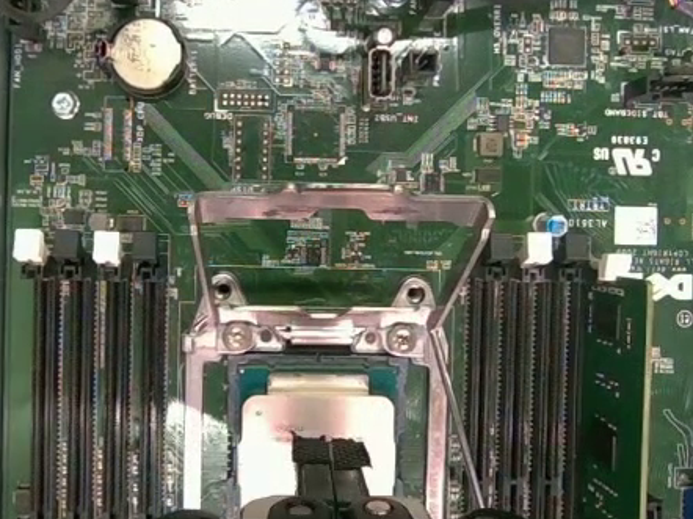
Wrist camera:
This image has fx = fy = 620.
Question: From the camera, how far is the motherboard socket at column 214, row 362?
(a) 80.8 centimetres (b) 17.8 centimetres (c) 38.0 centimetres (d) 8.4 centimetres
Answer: (b) 17.8 centimetres

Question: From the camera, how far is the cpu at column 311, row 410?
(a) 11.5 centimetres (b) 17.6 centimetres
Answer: (b) 17.6 centimetres

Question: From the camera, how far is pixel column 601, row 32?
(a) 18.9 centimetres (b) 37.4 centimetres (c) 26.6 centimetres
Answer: (a) 18.9 centimetres

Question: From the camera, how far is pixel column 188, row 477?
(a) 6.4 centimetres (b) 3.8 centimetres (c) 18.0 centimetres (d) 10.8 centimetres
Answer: (c) 18.0 centimetres

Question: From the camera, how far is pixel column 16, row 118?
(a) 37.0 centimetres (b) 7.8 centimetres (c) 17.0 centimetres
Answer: (c) 17.0 centimetres

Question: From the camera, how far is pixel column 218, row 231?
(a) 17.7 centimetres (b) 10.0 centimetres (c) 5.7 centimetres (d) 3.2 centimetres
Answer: (a) 17.7 centimetres

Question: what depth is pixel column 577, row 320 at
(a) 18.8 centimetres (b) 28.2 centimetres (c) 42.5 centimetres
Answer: (a) 18.8 centimetres

